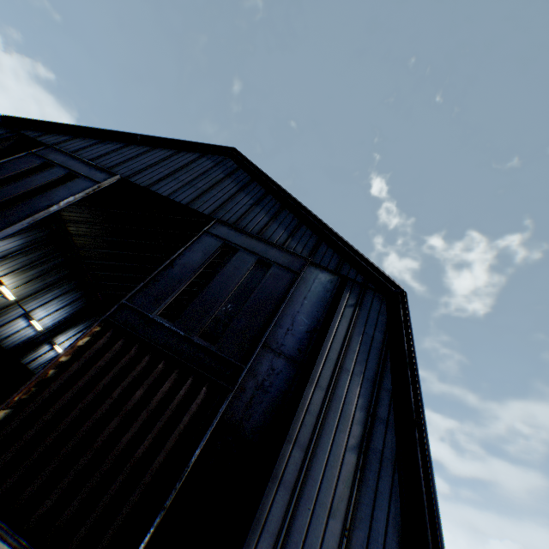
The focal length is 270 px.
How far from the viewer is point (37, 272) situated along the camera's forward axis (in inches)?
855

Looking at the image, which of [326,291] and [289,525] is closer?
[289,525]

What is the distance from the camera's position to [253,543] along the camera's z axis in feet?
19.0

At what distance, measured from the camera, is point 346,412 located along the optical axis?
7.86 metres

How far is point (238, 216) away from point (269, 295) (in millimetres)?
4959

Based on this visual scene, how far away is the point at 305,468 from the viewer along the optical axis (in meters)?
6.80

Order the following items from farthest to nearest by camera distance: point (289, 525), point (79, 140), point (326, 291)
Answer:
point (79, 140) > point (326, 291) > point (289, 525)

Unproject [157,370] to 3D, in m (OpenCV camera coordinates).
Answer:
(-3.27, 2.67, 7.66)

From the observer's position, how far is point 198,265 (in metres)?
10.5

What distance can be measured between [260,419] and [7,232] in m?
11.3

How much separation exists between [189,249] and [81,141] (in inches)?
431

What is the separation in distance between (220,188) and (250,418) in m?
11.3

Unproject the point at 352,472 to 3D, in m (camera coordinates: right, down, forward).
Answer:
(1.98, 4.98, 6.91)

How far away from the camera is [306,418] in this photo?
7590mm

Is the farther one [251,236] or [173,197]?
[173,197]

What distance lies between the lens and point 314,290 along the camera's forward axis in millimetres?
10727

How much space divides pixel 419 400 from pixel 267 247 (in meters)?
7.59

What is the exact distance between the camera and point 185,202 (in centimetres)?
1321

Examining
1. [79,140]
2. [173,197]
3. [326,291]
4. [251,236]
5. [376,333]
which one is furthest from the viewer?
[79,140]

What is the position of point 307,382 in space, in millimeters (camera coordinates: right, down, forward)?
(972, 3168, 8078)

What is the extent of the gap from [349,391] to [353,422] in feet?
2.77

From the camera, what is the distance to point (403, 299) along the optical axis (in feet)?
35.1

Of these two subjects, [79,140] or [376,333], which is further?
[79,140]
